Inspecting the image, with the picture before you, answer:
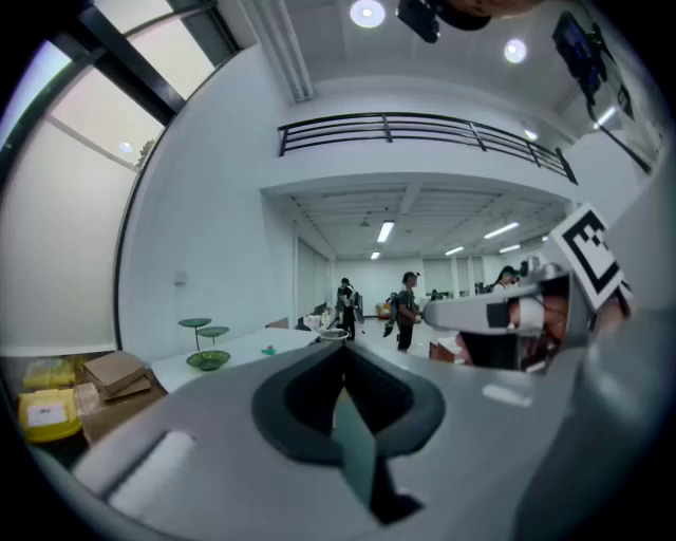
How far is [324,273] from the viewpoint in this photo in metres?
6.039

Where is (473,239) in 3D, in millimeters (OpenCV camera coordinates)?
(4405, -785, 4268)

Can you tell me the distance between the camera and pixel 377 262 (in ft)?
20.418

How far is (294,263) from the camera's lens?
9.072 feet

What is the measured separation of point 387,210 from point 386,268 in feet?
11.559

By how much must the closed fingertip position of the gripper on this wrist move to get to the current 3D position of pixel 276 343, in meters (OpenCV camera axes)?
(-0.473, 0.548, 0.958)

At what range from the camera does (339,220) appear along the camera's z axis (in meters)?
3.447

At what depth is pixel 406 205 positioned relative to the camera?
2.533 meters

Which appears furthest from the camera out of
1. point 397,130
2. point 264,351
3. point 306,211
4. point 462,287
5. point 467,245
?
point 462,287

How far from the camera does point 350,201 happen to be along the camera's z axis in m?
2.650

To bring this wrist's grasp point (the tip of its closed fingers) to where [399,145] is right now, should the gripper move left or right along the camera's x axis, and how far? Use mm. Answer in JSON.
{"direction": "right", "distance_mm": 722}

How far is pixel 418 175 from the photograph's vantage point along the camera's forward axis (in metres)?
1.575

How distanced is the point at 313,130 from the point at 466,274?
697.2 cm

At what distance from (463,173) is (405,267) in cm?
486.3

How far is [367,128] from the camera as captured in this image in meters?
1.874

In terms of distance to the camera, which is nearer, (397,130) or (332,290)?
(397,130)

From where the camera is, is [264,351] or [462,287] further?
[462,287]

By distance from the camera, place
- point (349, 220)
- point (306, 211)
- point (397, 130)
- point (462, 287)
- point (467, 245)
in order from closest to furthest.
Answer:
point (397, 130), point (306, 211), point (349, 220), point (467, 245), point (462, 287)

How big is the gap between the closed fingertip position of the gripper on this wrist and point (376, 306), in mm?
6317

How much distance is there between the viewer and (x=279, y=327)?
2065mm

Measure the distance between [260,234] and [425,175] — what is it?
2.057 metres

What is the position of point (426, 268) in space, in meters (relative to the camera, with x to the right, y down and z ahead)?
(3.435, 0.219, 5.808)

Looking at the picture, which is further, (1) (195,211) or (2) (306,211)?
(2) (306,211)

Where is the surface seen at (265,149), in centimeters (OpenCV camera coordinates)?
(-101.5, -158.3, 182.2)

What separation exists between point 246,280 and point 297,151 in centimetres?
188.2

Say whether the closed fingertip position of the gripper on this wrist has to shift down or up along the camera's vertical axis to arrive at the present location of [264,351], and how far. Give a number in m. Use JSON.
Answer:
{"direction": "down", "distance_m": 0.513}

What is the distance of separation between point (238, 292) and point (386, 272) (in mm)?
5528
